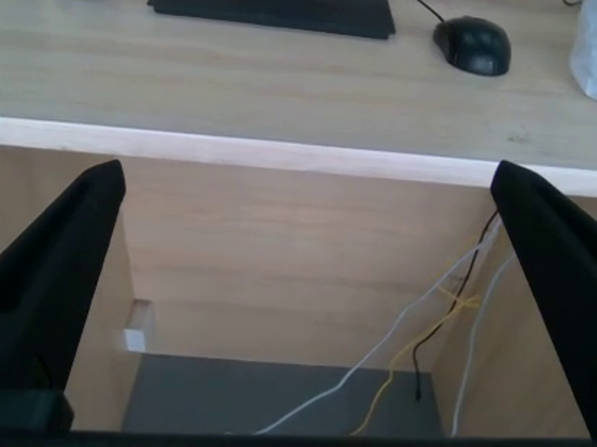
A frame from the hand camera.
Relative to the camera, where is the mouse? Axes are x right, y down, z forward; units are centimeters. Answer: 15.4, -12.0, 36.8
